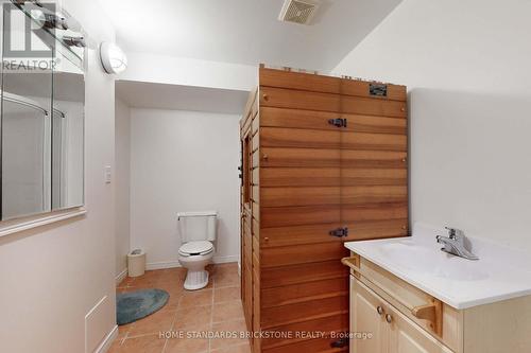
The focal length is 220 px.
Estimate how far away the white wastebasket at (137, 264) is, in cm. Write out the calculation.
Edge pixels: (136, 248), (136, 276)
Real span: about 36.1 cm
Span in the image = 276 - 248 = 28 px
Distance from the camera = focal length * real span / span in the image = 220 * 36.1 / 28 = 283.6 cm
